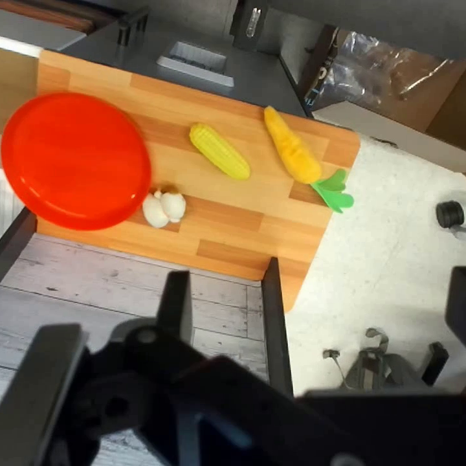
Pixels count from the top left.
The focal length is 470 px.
The estimated depth of the tapering yellow-orange carrot plushie from the camera is 56.7 cm.
The round orange-red plate measures 18.2 cm across.
